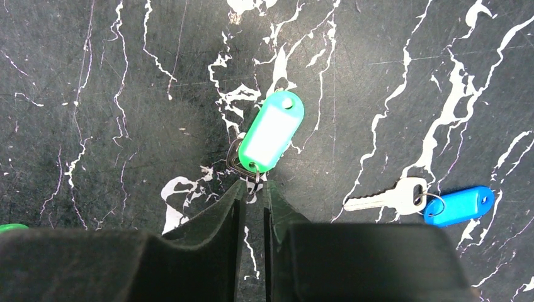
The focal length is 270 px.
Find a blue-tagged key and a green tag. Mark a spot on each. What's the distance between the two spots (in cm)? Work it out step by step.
Blue-tagged key: at (470, 202), depth ≈ 17.4 cm
Green tag: at (281, 116), depth ≈ 14.6 cm
Difference across the image ≈ 13.4 cm
Depth difference = 17.4 - 14.6 = 2.8 cm
Distance = √(difference across the image² + depth difference²) = √(13.4² + 2.8²) = 13.7 cm
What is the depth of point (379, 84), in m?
0.148
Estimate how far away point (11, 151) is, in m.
0.144
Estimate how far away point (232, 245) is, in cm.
9.9
